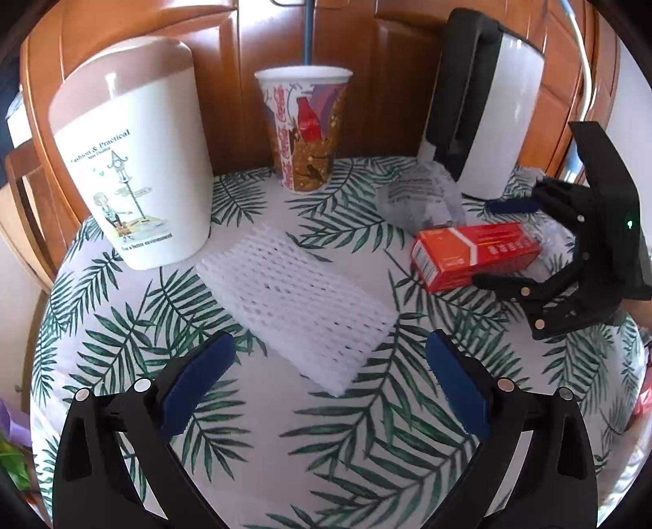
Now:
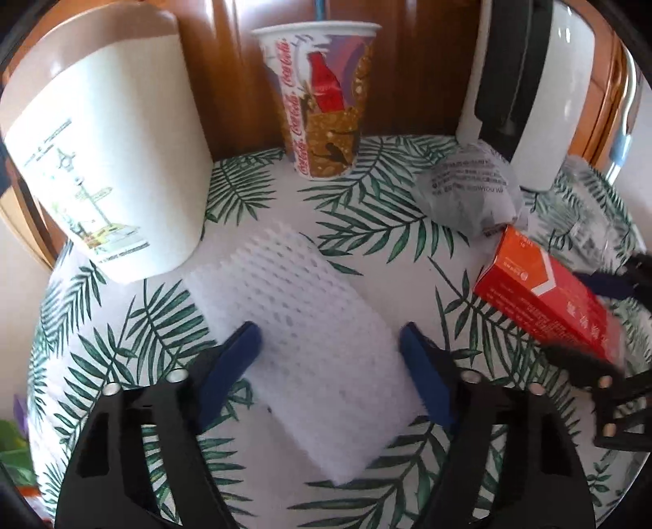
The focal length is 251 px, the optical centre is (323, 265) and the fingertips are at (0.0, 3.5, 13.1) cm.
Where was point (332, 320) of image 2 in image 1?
[311, 293]
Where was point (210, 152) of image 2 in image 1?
[212, 168]
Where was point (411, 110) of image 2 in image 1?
[379, 136]
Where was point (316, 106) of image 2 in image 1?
[301, 137]
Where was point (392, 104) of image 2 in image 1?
[362, 131]
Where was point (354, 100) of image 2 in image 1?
[329, 132]
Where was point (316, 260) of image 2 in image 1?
[298, 251]
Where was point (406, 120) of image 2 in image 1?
[377, 143]
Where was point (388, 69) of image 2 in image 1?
[360, 102]
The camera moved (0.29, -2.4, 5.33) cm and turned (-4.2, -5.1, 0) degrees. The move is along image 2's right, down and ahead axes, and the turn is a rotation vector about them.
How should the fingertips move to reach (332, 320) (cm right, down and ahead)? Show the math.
Same point in image 1: (311, 293)
Lens distortion: small
With the camera's turn undone = (311, 293) rotated by (4.2, 5.1, 0) degrees = (333, 274)
Parallax in y = 274 − 320 = -46 px
Pixels from centre = 274 − 265 = 9 px
Depth = (focal length × move down − pixels from centre × move ahead) ÷ parallax = (251 × (-2.4) − 9 × 5.33) ÷ (-46) = (-602.4 − 47.97) ÷ (-46) = -650.37 ÷ (-46) = 14.1 cm
Right of the camera = (x − centre x) × depth ÷ focal length = (332 − 323) × 14.1 ÷ 251 = 0.5 cm
Down from the camera = (y − centre y) × depth ÷ focal length = (320 − 265) × 14.1 ÷ 251 = 3.1 cm
Offset = (right, down, depth) − fingertips = (0.5, 3.1, 14.1) − (0.0, 3.5, 13.1) = (0.5, -0.4, 1.0) cm
Between the fingers? maybe
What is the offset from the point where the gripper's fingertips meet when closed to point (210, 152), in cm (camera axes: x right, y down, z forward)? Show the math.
Same point in image 1: (212, 168)
Lens distortion: noticeable, but triangulation still works here
With the camera's turn undone = (212, 168) rotated by (4.2, 5.1, 0) degrees = (235, 150)
Parallax in x = 235 − 210 = 25 px
Pixels from centre = 235 − 323 = -88 px
Depth = (focal length × move right − pixels from centre × move ahead) ÷ parallax = (251 × 0.29 − (-88) × 5.33) ÷ 25 = (72.79 − (-469.04)) ÷ 25 = 541.83 ÷ 25 = 21.7 cm
Right of the camera ≈ -11.5 cm
Down from the camera ≈ -11.4 cm
Offset = (right, down, depth) − fingertips = (-11.5, -11.4, 21.7) − (0.0, 3.5, 13.1) = (-11.5, -14.9, 8.6) cm
Between the fingers? no
